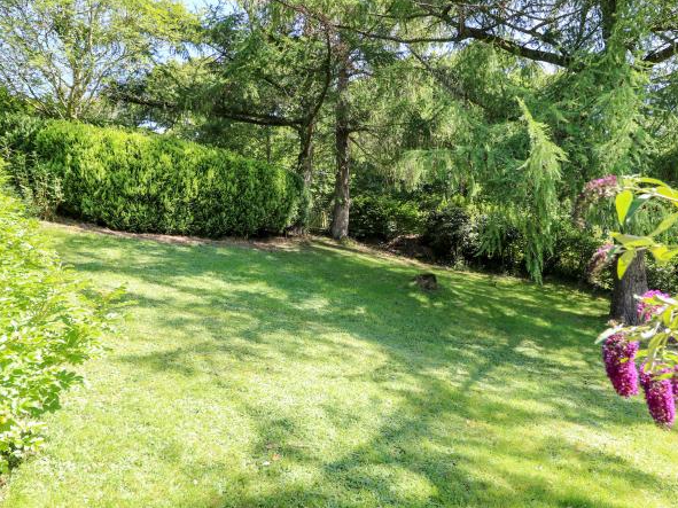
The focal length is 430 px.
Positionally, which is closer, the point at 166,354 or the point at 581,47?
the point at 166,354

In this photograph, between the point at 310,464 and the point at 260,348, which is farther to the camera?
the point at 260,348

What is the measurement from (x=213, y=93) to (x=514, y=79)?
21.8 ft

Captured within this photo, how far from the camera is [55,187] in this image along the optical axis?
25.5 ft

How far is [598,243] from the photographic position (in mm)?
10036

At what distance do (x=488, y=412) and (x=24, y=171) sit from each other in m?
8.32

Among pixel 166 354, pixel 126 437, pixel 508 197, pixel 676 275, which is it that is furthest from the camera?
pixel 676 275

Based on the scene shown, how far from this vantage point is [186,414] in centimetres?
313

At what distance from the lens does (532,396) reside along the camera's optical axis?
4.40 metres

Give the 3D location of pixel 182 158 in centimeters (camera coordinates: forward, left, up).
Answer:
(893, 314, 192)

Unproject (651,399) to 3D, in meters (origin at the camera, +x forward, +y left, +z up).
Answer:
(1.68, -1.25, -0.58)

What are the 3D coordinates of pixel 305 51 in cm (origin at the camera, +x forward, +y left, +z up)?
(995, 74, 461)

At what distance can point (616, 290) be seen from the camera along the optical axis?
7.54 metres

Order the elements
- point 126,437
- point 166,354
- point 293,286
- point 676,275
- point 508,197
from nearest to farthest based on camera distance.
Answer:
point 126,437 < point 166,354 < point 508,197 < point 293,286 < point 676,275

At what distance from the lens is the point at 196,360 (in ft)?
13.2

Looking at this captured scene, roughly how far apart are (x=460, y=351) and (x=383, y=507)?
3.39 m

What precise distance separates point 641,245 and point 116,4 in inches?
452

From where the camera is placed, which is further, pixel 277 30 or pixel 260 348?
pixel 277 30

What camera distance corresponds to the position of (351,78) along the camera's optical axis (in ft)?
35.7

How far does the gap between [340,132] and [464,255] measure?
191 inches

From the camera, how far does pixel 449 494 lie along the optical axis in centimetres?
264

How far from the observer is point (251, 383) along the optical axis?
3.77 m

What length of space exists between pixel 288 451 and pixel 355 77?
9798 mm
